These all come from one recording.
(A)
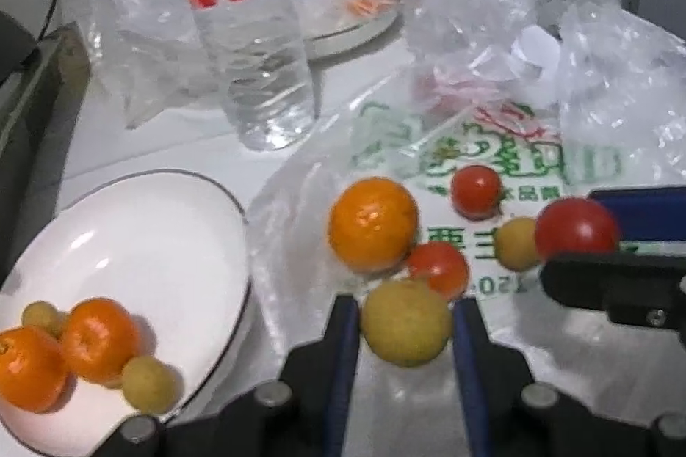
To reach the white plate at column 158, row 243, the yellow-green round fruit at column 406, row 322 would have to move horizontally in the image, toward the left.
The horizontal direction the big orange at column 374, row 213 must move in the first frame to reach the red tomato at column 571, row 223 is right.
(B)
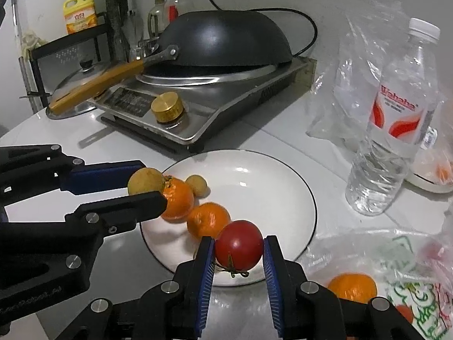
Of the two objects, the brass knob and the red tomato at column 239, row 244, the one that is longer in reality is the brass knob.
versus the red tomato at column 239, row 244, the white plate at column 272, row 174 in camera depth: farther
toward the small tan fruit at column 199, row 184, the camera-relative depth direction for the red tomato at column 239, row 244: farther
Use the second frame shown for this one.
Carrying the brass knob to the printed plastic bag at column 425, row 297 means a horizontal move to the right in the frame.
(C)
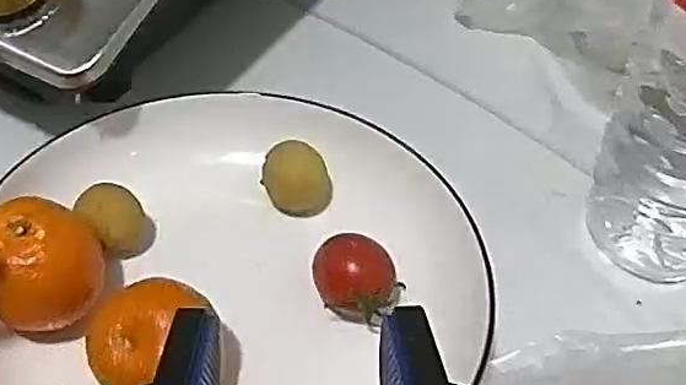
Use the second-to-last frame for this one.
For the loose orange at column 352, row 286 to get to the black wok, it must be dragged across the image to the left.
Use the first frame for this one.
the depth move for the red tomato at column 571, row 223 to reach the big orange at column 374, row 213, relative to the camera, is farther
